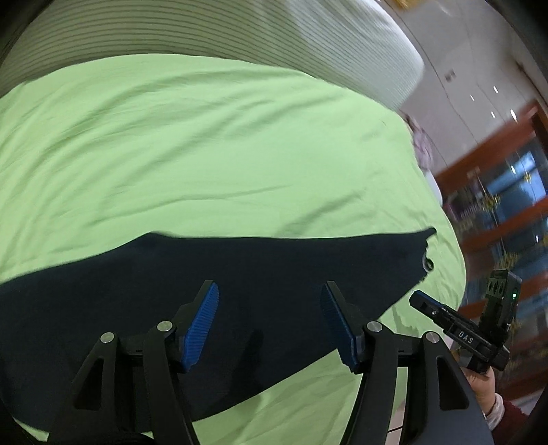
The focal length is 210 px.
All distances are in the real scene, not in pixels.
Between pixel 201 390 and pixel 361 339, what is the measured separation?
179 mm

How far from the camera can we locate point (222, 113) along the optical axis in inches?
11.65

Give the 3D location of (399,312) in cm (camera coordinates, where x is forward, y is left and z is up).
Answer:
(31.7, -24.1, -15.7)

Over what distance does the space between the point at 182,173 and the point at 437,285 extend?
579mm

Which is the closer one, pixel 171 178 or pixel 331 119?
pixel 171 178

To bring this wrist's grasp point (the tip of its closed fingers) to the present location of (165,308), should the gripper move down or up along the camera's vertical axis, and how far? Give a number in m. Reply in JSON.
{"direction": "down", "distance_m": 0.042}

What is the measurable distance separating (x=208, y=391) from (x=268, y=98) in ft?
1.533

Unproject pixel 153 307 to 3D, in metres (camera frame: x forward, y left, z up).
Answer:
(0.170, 0.111, -0.075)

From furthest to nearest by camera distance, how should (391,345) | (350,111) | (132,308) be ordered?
(350,111) > (132,308) > (391,345)

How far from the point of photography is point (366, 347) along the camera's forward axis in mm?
67

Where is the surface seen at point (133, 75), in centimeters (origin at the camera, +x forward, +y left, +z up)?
(21.1, 21.5, 24.0)

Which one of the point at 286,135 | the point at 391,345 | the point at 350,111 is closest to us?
the point at 391,345

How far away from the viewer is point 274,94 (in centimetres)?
36.9

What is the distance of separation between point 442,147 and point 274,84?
2083 mm

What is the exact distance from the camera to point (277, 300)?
226mm

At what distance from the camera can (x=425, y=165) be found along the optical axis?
1.103 meters

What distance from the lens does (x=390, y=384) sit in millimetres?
43

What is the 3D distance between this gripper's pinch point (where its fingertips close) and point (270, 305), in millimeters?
103

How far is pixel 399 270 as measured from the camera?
0.332 meters

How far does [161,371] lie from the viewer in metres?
0.049

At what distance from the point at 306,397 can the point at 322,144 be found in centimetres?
42.5

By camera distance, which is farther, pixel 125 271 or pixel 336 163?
pixel 336 163

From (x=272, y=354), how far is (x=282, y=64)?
1.848 feet

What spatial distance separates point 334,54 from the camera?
40.6cm

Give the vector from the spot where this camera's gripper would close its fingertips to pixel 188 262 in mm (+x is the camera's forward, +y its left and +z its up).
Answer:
(72, 83, 0)

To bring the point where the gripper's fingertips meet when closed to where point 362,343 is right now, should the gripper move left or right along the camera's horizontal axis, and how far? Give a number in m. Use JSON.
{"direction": "right", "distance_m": 0.036}

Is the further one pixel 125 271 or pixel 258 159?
pixel 258 159
